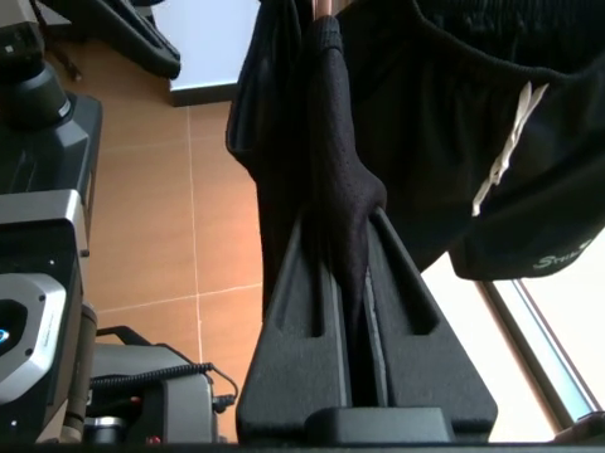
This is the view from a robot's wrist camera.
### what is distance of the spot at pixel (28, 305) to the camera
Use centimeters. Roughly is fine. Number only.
45

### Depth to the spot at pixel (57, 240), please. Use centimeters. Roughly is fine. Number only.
51

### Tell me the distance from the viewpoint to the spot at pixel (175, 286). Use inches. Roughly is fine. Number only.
57

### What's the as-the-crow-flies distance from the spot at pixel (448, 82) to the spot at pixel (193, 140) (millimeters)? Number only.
1670

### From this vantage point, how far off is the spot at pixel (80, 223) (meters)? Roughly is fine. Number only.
0.53

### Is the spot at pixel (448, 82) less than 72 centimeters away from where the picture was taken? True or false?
True.

